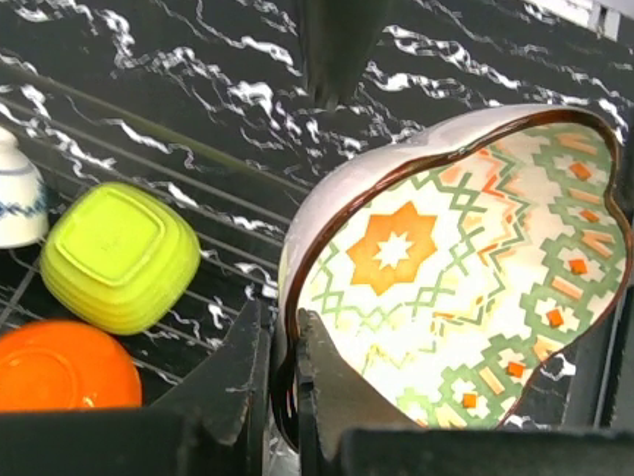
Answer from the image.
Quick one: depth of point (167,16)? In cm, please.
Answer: 54.3 centimetres
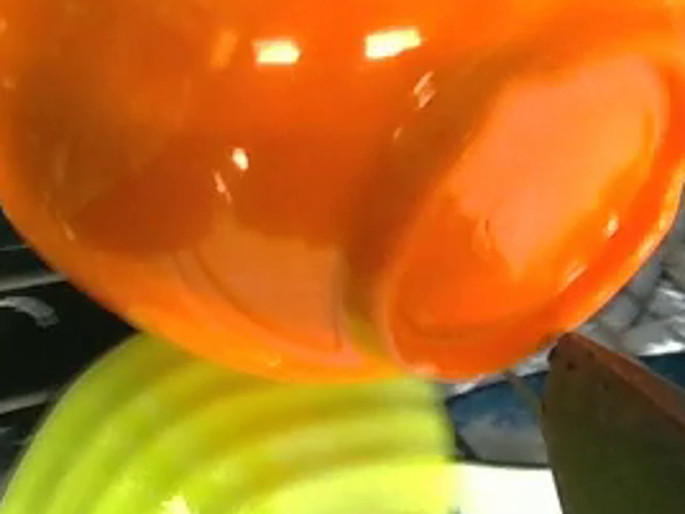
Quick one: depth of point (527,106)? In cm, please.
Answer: 10.5 centimetres
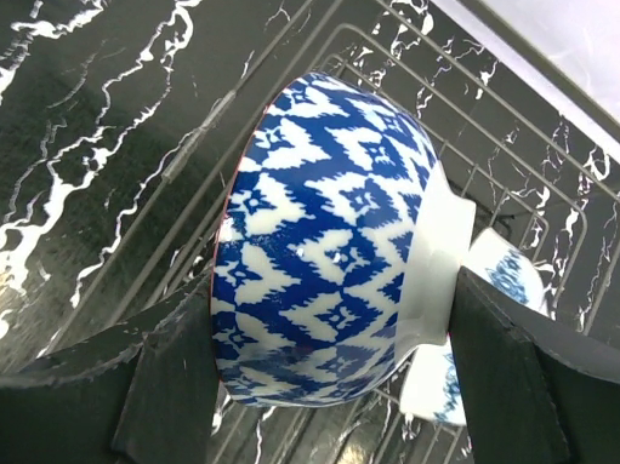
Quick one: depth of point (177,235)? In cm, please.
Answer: 29.6 centimetres
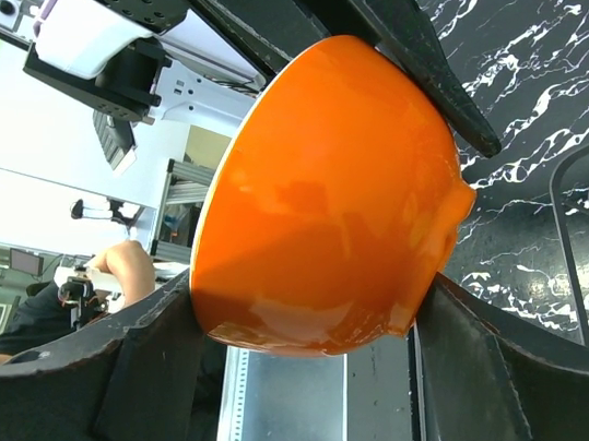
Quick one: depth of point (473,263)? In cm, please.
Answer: 46.1 centimetres
